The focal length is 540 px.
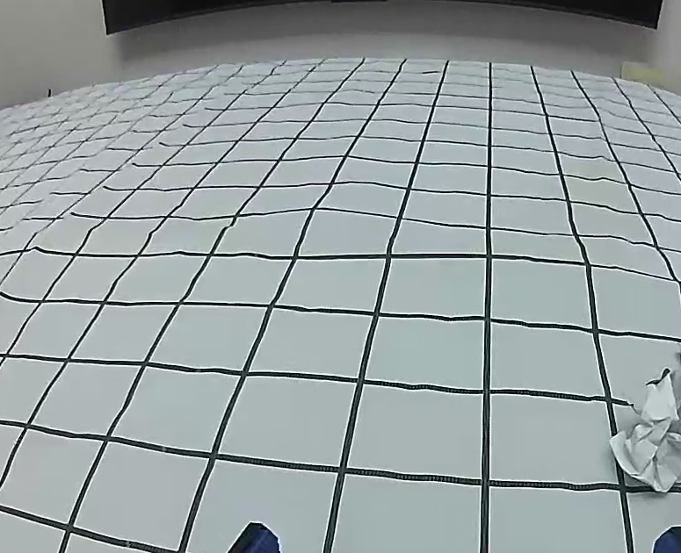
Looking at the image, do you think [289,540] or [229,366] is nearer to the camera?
[289,540]

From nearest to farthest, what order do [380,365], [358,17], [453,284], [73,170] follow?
[380,365], [453,284], [73,170], [358,17]

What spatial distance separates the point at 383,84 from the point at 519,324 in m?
0.35

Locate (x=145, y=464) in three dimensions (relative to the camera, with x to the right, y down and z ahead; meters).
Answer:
(-0.073, 0.062, 0.176)

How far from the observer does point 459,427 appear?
0.576ft

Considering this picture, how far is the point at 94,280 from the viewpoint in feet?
0.90

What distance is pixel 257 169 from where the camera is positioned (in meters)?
0.35

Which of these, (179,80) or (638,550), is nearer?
(638,550)

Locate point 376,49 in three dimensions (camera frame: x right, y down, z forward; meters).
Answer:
(0.063, -0.582, 1.296)

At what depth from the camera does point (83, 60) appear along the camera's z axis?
1439mm

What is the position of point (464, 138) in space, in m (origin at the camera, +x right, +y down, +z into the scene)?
(0.085, -0.103, 0.378)

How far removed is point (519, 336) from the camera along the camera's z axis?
0.682 ft

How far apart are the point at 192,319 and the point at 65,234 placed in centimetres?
15.0

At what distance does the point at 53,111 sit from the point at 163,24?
89.6 cm

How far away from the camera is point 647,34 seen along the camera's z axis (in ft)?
3.59

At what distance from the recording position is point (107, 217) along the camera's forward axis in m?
0.33

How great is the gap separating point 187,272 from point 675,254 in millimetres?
255

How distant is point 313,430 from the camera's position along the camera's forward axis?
0.594ft

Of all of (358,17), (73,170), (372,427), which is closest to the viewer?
(372,427)

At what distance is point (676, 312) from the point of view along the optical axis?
0.21 m

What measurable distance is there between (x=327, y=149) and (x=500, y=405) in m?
0.24

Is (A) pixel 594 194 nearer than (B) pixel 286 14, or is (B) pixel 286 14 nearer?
(A) pixel 594 194

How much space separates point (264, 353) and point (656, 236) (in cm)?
21.8
